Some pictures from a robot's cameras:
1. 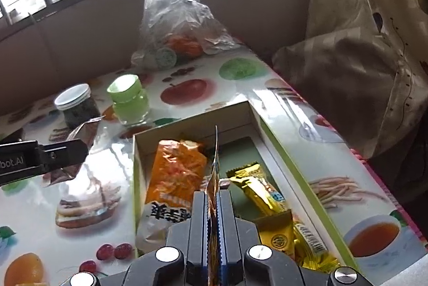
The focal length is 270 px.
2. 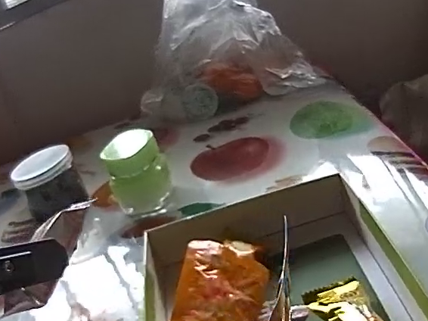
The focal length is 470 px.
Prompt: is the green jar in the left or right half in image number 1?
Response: Left

